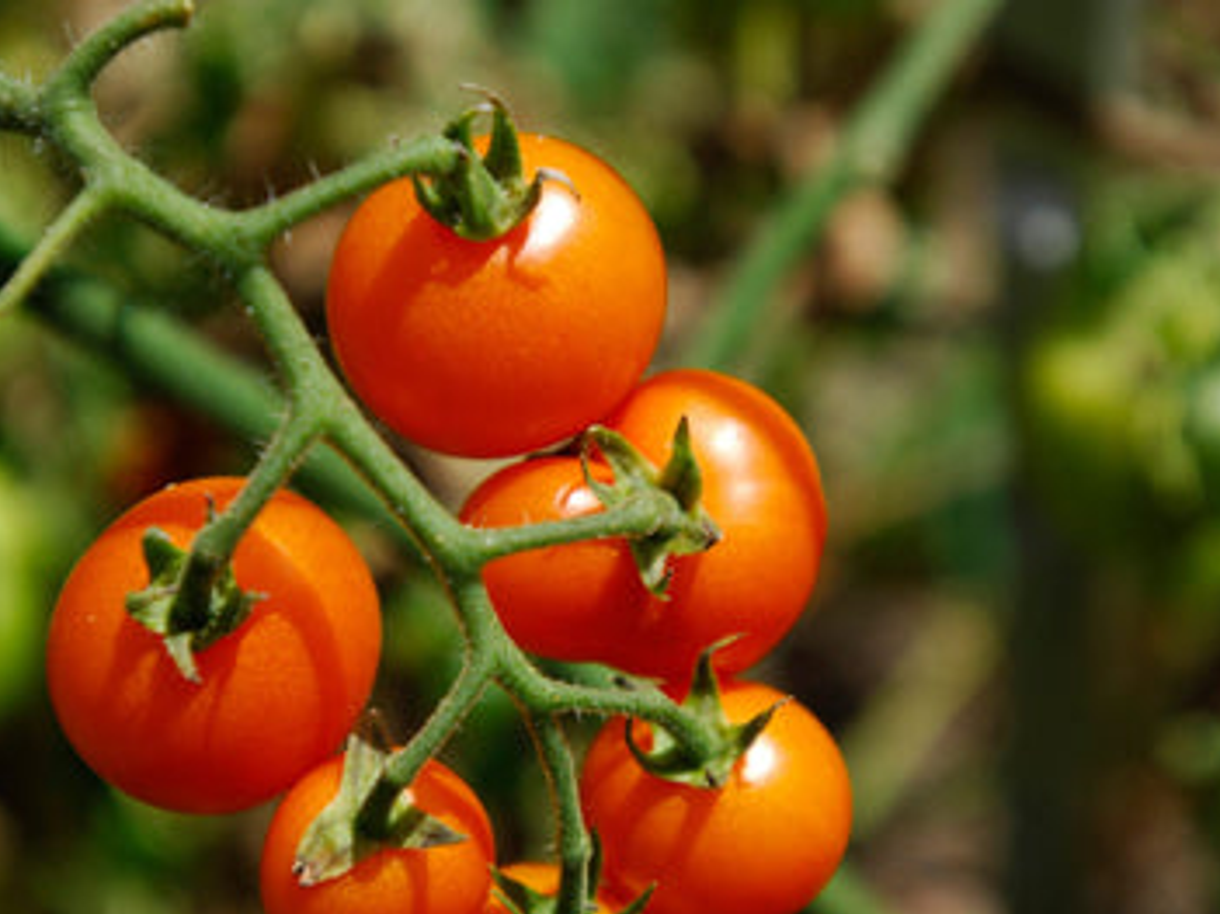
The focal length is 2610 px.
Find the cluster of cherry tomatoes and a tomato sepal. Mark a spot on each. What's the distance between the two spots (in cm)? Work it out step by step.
Cluster of cherry tomatoes: at (592, 599), depth ≈ 22.3 cm
Tomato sepal: at (363, 825), depth ≈ 21.6 cm
Difference across the image ≈ 2.6 cm
Depth difference = 22.3 - 21.6 = 0.7 cm
Distance = sqrt(difference across the image^2 + depth difference^2) = sqrt(2.6^2 + 0.7^2) = 2.7 cm
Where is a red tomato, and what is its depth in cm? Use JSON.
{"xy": [700, 582], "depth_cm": 22.6}
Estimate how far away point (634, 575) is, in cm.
22.3
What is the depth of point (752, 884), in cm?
22.8
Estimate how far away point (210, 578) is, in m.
0.21
